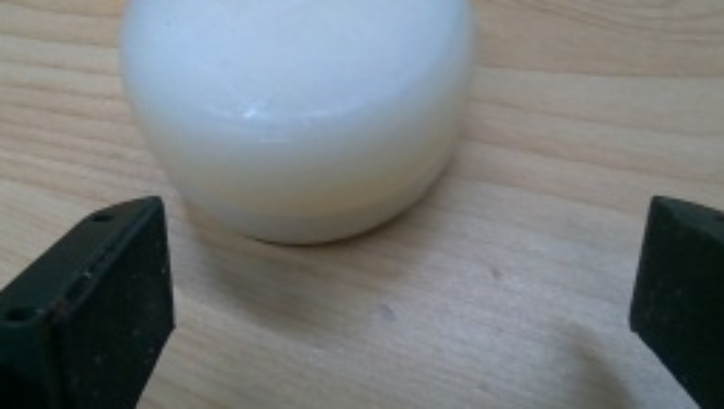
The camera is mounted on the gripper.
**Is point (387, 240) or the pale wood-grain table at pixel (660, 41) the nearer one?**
Point (387, 240).

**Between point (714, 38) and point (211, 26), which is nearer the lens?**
Point (211, 26).

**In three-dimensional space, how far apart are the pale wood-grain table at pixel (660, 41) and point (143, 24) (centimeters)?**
11.7 centimeters.

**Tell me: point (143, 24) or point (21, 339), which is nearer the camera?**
Point (21, 339).

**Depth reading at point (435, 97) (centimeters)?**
10.3 centimeters.

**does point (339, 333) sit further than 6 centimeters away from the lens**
Yes.

